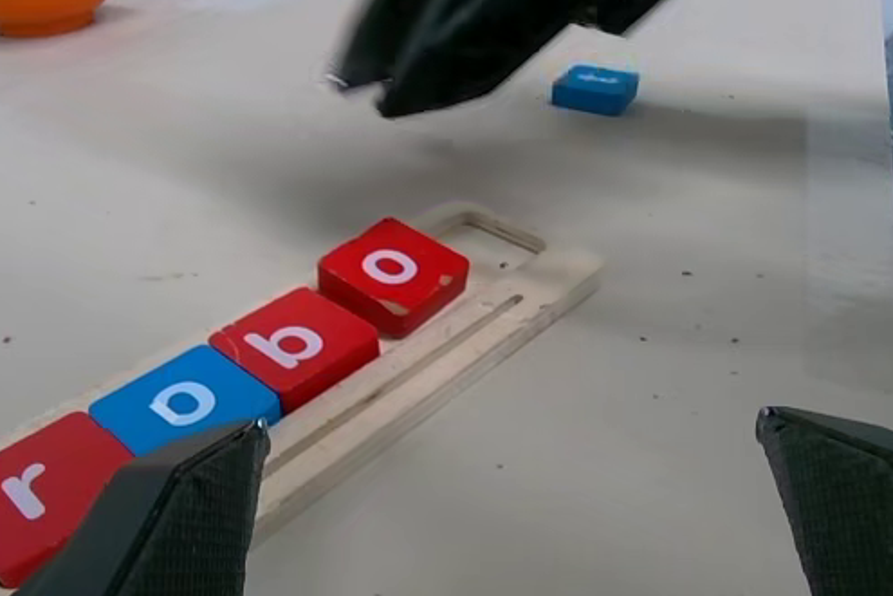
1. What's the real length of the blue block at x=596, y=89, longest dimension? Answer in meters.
A ruler laid along the blue block at x=596, y=89 would read about 0.037 m.
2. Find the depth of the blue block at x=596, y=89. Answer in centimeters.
From the viewpoint of this photo, the blue block at x=596, y=89 is 30.9 cm away.
